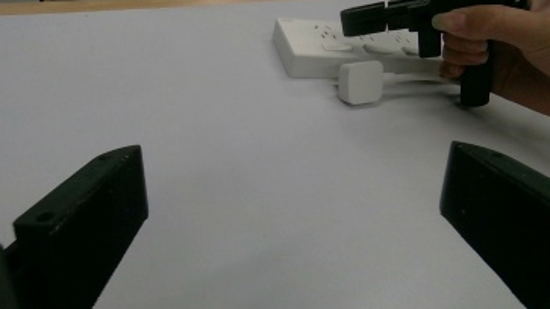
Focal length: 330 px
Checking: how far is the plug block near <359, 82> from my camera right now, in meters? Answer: 0.29 meters
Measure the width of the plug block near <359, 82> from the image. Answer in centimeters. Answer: 4 centimeters
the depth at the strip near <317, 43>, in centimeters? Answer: 33 centimeters
